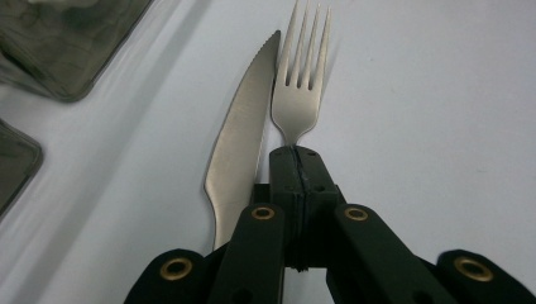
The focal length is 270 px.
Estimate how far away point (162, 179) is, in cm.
11.7
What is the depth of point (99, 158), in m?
0.12
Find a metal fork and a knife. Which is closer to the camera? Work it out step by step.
Metal fork: pixel (296, 91), depth: about 13.8 cm
Knife: pixel (229, 180), depth: about 11.7 cm
Compare the depths: 11.7 < 13.8
Closer: knife
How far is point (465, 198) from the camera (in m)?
0.12
